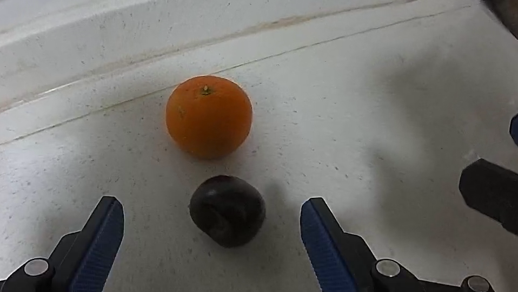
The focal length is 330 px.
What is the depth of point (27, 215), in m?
0.138
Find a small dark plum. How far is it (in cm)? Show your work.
Pixel: (227, 218)
Endpoints: (199, 185), (257, 233)
Size in the image = sqrt((257 - 199)^2 + (233 - 185)^2) = 75 px
Physical size: about 3.0 cm
Depth = focal length * physical size / size in the image = 330 * 3.0 / 75 = 13.2 cm
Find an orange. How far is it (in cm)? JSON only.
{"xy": [208, 123], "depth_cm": 14.8}
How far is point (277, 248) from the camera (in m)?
0.138
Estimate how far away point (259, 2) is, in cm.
22.1
